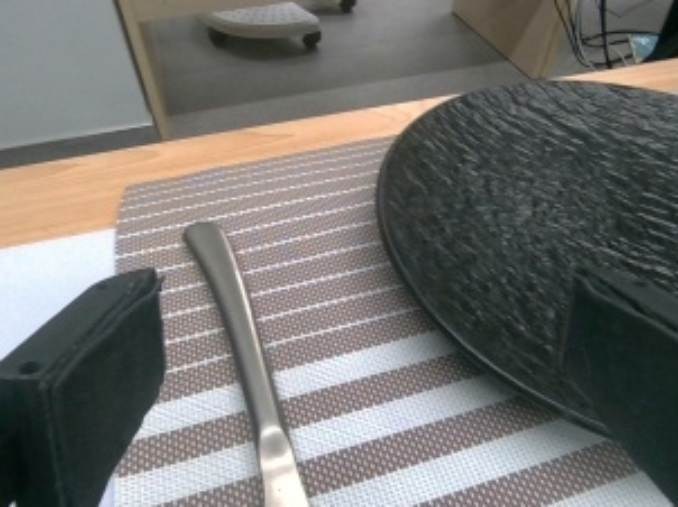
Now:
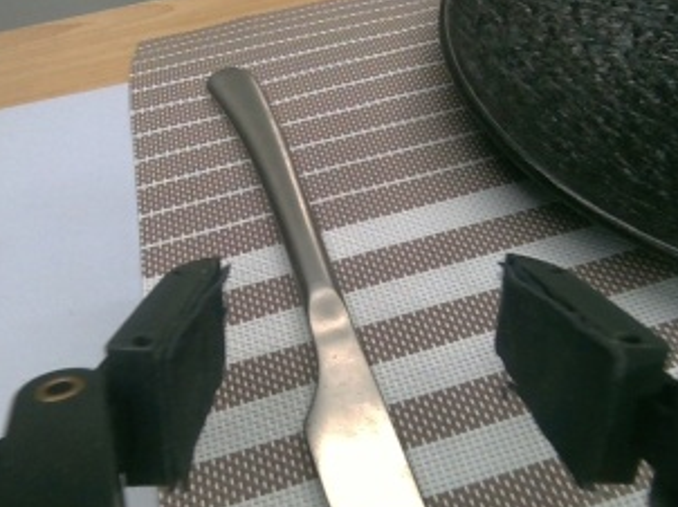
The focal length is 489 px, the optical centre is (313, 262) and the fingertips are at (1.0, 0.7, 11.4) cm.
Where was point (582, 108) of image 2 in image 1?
[489, 270]
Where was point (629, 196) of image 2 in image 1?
[521, 351]
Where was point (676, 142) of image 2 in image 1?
[563, 300]
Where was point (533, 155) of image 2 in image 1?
[443, 316]
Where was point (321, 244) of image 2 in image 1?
[271, 383]
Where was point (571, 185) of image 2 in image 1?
[473, 342]
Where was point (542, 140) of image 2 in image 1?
[454, 300]
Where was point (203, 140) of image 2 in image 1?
[176, 284]
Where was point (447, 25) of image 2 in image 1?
[382, 197]
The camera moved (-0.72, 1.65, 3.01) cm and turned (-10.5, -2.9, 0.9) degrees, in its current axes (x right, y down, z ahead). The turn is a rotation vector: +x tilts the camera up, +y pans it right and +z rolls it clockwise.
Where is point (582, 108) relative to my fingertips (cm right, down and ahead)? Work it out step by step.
Same point in image 1: (489, 270)
Lens distortion: small
Corrected for the turn = (489, 270) rotated by (10.5, 2.9, -0.9) degrees = (520, 176)
Parallax in y = 176 - 108 = 68 px
Pixels from centre = 176 - 262 = -86 px
Depth = (focal length × move down - pixels from centre × move ahead) / parallax = (489 × 1.65 - (-86) × 3.01) / 68 = (806.85 - (-258.86)) / 68 = 1065.71 / 68 = 15.7 cm
Right of the camera = (x - centre x) × depth / focal length = (582 - 313) × 15.7 / 489 = 8.6 cm
Down from the camera = (y - centre y) × depth / focal length = (108 - 262) × 15.7 / 489 = -4.9 cm
Offset = (right, down, depth) - fingertips = (8.6, -4.9, 15.7) - (1.0, 0.7, 11.4) = (7.6, -5.6, 4.3) cm
Between the fingers? no
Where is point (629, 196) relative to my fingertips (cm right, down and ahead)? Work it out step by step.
Same point in image 1: (521, 351)
Lens distortion: small
Corrected for the turn = (521, 351) rotated by (10.5, 2.9, -0.9) degrees = (548, 258)
Parallax in x = 548 - 629 = -81 px
Pixels from centre = 548 - 313 = 235 px
Depth = (focal length × move right - pixels from centre × move ahead) / parallax = (489 × (-0.72) - 235 × 3.01) / (-81) = (-352.08 - 707.35) / (-81) = -1059.43 / (-81) = 13.1 cm
Right of the camera = (x - centre x) × depth / focal length = (629 - 313) × 13.1 / 489 = 8.5 cm
Down from the camera = (y - centre y) × depth / focal length = (196 - 262) × 13.1 / 489 = -1.8 cm
Offset = (right, down, depth) - fingertips = (8.5, -1.8, 13.1) - (1.0, 0.7, 11.4) = (7.5, -2.5, 1.7) cm
Between the fingers? no
